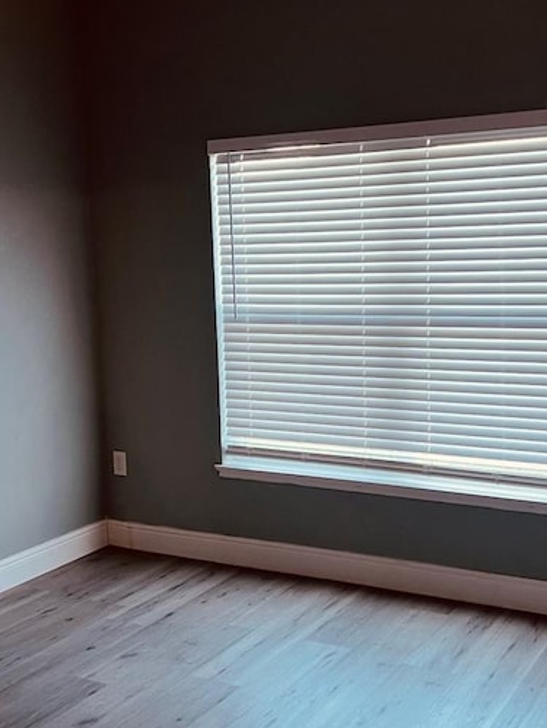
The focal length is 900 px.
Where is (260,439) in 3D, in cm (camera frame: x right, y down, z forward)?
(-6, 35, 413)

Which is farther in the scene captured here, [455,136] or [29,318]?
[29,318]

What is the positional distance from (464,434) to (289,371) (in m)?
0.85

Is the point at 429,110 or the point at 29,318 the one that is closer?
the point at 429,110

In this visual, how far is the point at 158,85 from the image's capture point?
165 inches

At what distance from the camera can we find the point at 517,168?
335cm

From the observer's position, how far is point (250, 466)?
4145mm

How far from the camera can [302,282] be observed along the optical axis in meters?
3.92

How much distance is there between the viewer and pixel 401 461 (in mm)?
3748

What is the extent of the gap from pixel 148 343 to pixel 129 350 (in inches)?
4.9

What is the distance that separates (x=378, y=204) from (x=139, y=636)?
194 centimetres

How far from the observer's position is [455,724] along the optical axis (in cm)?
269

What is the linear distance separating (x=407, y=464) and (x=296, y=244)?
3.47 feet

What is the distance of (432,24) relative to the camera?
347 centimetres

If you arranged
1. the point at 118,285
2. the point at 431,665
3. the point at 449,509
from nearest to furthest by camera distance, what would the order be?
the point at 431,665 → the point at 449,509 → the point at 118,285

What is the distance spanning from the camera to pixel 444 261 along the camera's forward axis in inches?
140

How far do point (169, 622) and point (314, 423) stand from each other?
104 centimetres

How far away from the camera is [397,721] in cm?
273

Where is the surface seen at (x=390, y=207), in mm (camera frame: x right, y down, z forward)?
(474, -631, 3646)

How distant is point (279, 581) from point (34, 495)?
1.19 m

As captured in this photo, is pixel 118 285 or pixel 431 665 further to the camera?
pixel 118 285

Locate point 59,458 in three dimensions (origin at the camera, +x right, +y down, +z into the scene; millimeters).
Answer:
(-1008, 449, 4332)

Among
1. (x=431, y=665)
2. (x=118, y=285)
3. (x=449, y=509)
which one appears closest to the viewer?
(x=431, y=665)
